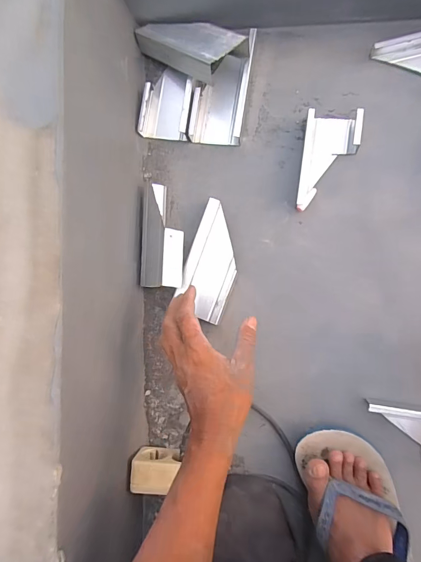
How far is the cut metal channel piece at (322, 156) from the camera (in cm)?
50.8
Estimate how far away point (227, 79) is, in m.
0.524
